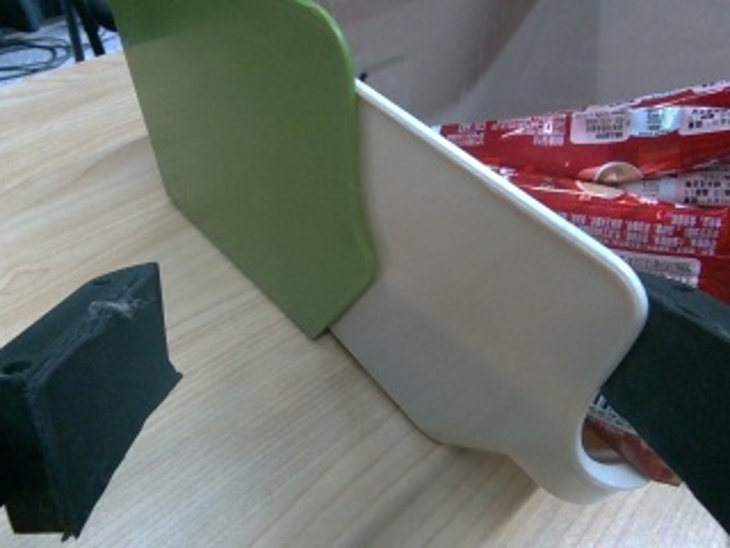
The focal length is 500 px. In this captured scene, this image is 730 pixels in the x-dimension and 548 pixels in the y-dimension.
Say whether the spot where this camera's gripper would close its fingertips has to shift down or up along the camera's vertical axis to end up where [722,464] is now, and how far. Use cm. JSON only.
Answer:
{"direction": "down", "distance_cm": 1.7}

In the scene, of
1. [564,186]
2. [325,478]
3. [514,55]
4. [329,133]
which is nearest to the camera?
[329,133]

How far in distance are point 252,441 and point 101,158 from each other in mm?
197

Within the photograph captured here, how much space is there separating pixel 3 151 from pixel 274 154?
228 millimetres

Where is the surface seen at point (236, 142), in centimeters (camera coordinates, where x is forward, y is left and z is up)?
(16.1, 4.3, 4.3)

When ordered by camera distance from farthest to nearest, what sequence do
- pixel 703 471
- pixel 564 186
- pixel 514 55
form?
pixel 514 55 > pixel 564 186 > pixel 703 471

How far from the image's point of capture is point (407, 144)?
3.99 inches

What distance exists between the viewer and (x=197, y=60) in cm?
15.3

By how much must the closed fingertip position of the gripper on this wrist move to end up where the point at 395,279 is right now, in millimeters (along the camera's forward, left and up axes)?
(22, -6, 6)

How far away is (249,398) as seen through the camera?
18.3cm

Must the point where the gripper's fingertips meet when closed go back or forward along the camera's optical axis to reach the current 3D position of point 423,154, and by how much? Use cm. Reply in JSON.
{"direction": "back", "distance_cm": 1.8}

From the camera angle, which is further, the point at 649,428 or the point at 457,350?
the point at 457,350

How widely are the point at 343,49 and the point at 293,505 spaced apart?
5.36 inches

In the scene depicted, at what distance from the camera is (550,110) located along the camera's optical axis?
0.214 m

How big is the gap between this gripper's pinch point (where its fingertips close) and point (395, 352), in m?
0.050

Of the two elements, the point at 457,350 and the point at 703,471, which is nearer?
the point at 703,471

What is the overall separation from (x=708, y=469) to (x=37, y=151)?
330 mm

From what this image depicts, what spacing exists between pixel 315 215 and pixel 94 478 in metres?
0.093

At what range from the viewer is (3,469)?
0.058m

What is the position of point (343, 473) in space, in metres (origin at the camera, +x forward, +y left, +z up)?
(0.168, 0.008, -0.068)

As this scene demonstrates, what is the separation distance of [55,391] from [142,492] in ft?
0.395

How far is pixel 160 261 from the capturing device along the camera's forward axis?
226 millimetres

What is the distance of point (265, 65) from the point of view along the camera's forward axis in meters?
0.126

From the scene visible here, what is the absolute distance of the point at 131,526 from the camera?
152 millimetres

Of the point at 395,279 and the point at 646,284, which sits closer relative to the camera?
the point at 646,284

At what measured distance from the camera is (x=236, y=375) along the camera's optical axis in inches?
7.45

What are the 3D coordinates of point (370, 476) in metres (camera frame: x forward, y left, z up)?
(0.168, -0.002, -0.068)
